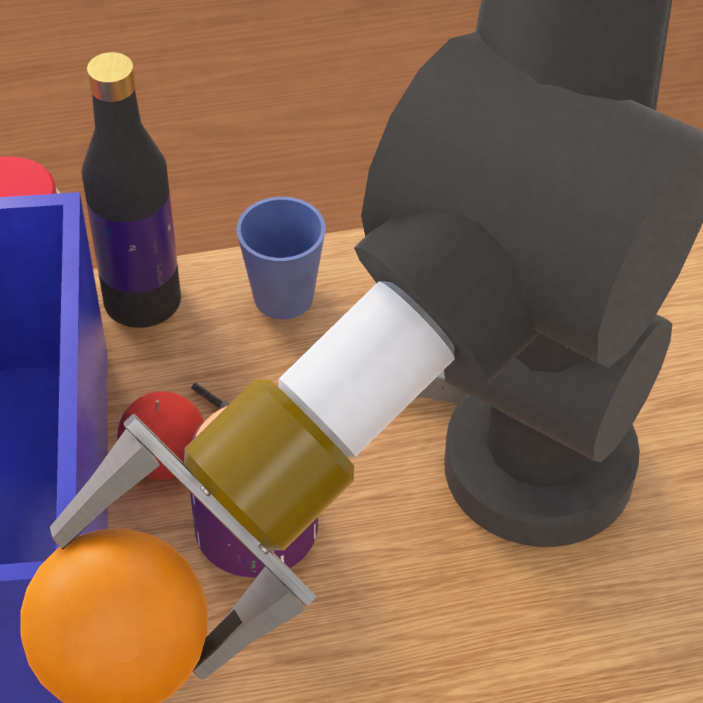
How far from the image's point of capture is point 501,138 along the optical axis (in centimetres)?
62.7

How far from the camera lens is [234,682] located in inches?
40.88

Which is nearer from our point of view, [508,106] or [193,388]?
[508,106]

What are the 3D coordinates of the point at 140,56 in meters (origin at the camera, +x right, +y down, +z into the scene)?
(-0.355, -0.497, 2.719)

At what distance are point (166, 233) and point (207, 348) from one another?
0.318 ft

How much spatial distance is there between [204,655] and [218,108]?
205.5 cm

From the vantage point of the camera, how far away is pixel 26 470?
1.140 m

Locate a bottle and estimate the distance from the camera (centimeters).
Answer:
(129, 202), 112.6 centimeters

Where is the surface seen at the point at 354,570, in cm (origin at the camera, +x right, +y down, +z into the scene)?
(0.2, 14.8, 109.3)

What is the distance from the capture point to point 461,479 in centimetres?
110.2

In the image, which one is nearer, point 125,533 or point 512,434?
point 125,533

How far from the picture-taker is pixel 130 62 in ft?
3.521

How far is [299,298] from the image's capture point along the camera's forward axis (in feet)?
3.994

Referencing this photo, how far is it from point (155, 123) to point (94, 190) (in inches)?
59.72

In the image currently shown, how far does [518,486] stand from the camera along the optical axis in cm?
109.5

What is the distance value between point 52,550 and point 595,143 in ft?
1.980

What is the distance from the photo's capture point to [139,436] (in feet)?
2.091

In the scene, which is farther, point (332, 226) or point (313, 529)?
point (332, 226)
